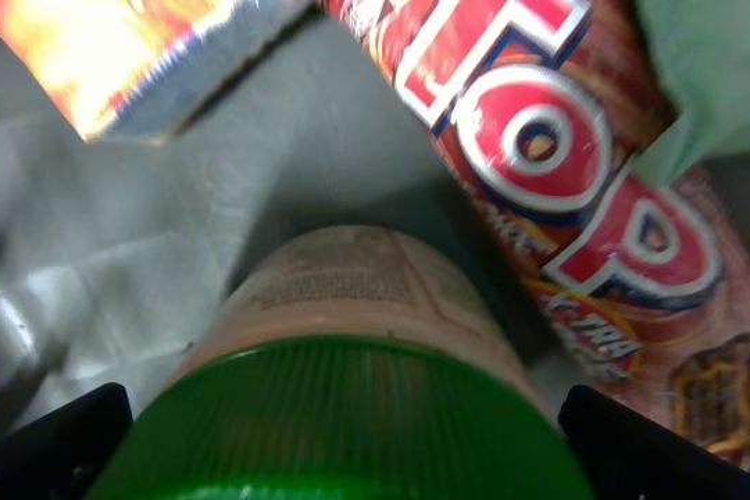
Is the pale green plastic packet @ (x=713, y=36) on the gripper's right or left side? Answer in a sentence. Relative to the gripper, the pale green plastic packet @ (x=713, y=36) is on the right.
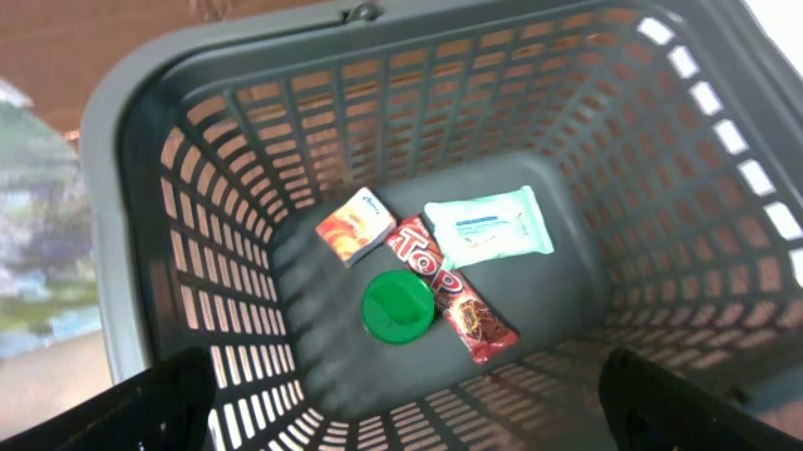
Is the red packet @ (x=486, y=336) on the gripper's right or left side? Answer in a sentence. Relative to the gripper, the red packet @ (x=486, y=336) is on the right.
